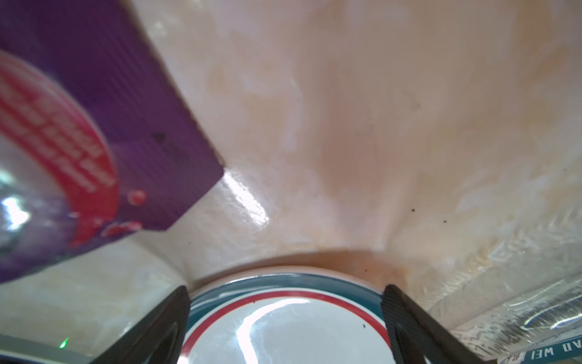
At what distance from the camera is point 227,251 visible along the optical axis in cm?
8.7

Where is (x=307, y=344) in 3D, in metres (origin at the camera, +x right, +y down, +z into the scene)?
(0.013, 0.097, 0.127)

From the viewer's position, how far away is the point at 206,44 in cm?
4.6

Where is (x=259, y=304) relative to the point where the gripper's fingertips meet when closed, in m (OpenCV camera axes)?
(-0.012, 0.008, 0.007)

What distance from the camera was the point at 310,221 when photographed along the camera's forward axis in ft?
0.272

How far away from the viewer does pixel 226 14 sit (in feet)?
0.141

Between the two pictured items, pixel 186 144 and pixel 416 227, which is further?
pixel 416 227

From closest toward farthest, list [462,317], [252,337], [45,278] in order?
1. [45,278]
2. [252,337]
3. [462,317]

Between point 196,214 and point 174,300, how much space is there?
0.038 metres

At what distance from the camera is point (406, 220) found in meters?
0.089

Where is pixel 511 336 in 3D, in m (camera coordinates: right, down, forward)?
(0.225, 0.148, 0.203)

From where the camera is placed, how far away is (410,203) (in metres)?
0.083

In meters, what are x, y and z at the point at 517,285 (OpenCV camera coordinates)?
(0.165, 0.072, 0.145)

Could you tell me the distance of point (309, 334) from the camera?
4.74 inches

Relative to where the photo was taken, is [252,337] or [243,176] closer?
[243,176]

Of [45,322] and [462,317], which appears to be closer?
[45,322]

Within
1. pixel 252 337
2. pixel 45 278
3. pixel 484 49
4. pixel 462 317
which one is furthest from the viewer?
pixel 462 317

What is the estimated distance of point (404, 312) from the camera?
0.078 m

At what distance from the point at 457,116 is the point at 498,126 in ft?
0.057

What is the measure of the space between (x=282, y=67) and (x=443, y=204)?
0.084 meters

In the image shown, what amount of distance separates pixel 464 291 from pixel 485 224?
7.3cm

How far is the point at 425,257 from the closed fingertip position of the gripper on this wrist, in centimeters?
7.8

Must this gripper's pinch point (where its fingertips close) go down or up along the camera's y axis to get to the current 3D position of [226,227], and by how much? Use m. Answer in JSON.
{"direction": "up", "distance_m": 0.033}

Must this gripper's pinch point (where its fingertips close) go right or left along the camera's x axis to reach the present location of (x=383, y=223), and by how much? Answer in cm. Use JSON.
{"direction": "right", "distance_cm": 4.3}

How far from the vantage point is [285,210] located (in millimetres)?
78

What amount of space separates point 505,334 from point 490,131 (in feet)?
0.867

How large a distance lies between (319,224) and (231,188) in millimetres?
39
